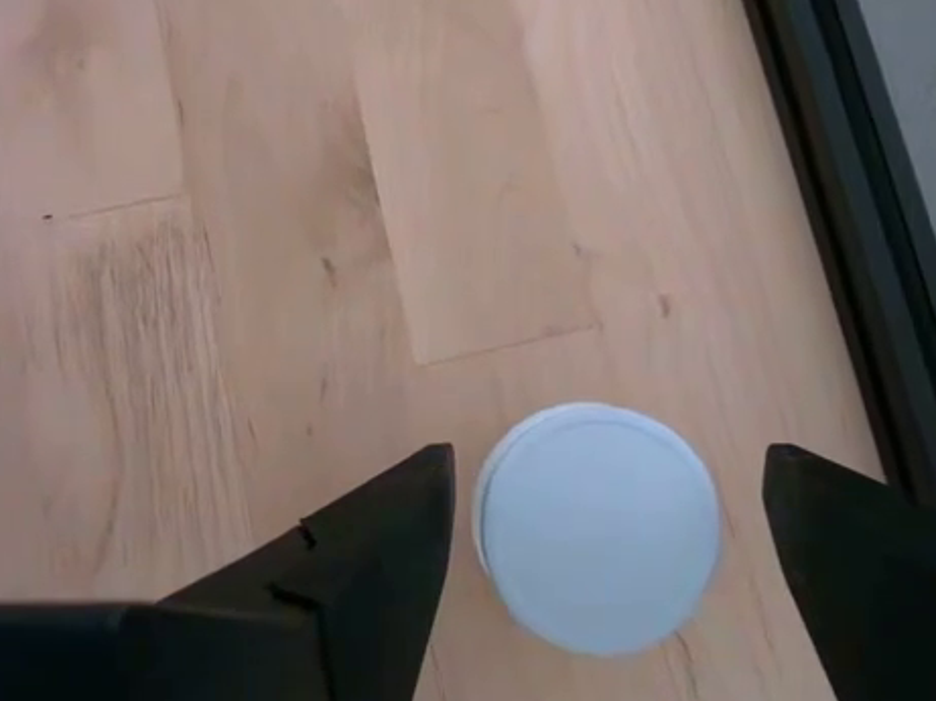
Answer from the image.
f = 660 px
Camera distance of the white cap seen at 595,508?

about 95 millimetres

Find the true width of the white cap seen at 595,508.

about 36 millimetres

